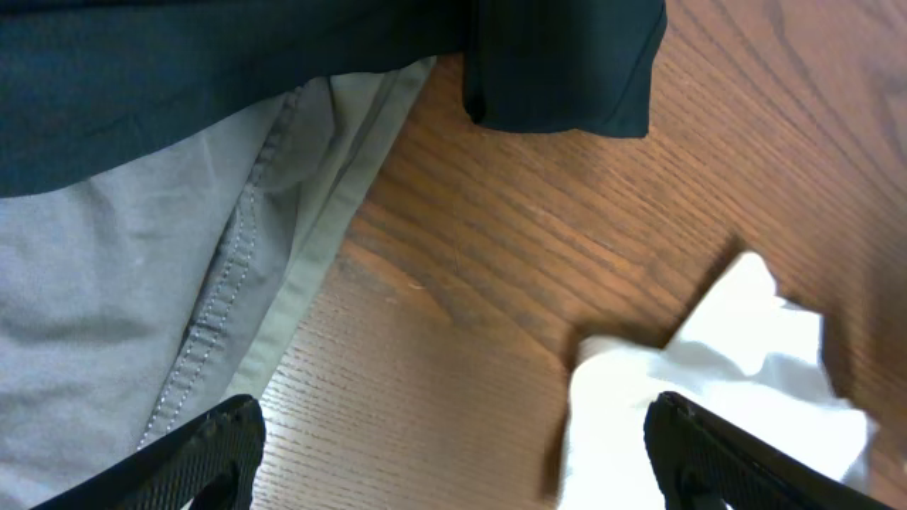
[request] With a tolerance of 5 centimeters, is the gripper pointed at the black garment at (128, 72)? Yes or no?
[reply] no
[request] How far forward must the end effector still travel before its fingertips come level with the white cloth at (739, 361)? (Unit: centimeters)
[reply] Roughly 14.8 centimeters ahead of the tips.
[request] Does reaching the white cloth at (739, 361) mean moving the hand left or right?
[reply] The white cloth at (739, 361)? right.
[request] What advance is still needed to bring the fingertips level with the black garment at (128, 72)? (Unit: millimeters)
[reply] 80 millimeters along the approach axis.
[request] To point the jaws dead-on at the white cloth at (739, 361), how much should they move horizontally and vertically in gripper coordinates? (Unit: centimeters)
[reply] Go 16.9 centimeters right and 10.6 centimeters down.
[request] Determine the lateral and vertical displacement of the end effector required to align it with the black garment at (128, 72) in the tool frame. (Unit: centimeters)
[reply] You'd move 10.1 centimeters left and 6.1 centimeters up.
